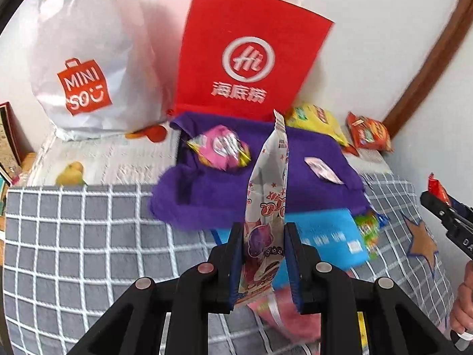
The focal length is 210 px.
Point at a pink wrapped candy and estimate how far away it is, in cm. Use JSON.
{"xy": [220, 147], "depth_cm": 27.5}
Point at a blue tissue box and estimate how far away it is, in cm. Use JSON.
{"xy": [330, 238], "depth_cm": 24.0}
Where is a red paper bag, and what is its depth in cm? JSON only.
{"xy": [246, 60], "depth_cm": 30.2}
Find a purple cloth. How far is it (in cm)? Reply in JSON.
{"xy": [233, 187], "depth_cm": 31.5}
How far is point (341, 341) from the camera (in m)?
0.040
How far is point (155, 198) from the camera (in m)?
0.236
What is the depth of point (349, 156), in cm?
50.5
